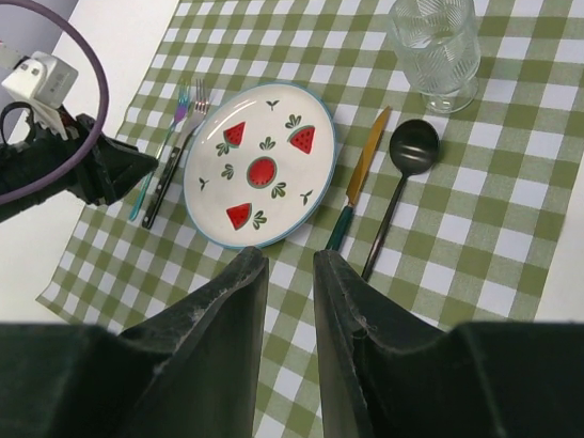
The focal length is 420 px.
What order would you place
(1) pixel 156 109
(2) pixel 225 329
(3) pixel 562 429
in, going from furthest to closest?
(1) pixel 156 109 > (2) pixel 225 329 > (3) pixel 562 429

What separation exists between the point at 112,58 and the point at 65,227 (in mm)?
301

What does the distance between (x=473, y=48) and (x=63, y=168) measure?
1.254 ft

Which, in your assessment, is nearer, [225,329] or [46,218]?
[225,329]

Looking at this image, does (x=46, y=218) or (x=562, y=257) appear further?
(x=46, y=218)

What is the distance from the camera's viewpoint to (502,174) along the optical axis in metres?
0.372

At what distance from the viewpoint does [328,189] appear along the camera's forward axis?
0.450 meters

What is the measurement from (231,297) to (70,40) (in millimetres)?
899

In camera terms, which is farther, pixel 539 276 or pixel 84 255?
pixel 84 255

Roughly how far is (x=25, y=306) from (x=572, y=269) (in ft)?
2.294

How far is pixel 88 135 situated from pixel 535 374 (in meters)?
0.444

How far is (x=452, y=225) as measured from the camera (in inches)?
15.01

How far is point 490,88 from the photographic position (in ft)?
1.305

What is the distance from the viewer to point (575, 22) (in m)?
0.377

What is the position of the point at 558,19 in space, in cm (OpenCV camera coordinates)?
(25.4, -19.0, 38.5)

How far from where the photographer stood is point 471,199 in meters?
0.379

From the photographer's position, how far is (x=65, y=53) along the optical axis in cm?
79.4

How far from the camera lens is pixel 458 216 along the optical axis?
0.381 m

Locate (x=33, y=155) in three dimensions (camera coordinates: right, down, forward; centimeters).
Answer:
(-24.4, -6.0, 39.2)

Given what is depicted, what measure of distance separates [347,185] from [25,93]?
0.310 m

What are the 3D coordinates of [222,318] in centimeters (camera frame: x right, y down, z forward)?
(-1.4, 2.0, 8.3)

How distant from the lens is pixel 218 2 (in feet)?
2.051

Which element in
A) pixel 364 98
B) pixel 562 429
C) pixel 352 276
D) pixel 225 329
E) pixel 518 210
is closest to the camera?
pixel 562 429
